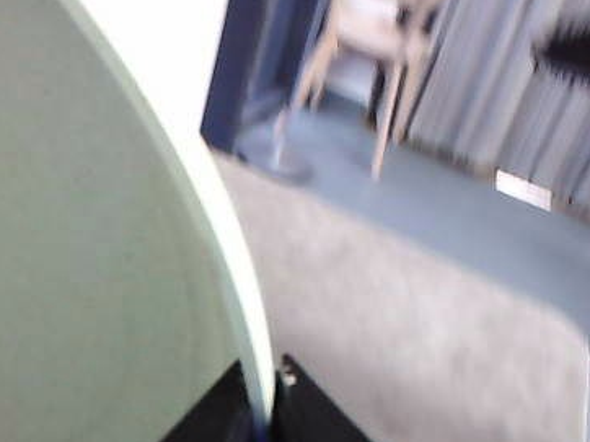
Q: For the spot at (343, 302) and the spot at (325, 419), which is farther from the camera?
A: spot at (343, 302)
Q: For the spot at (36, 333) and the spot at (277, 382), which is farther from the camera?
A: spot at (36, 333)
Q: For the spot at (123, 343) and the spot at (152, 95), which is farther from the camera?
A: spot at (123, 343)
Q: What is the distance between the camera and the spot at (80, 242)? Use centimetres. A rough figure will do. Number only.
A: 14
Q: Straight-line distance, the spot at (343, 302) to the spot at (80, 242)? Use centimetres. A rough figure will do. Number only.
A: 59
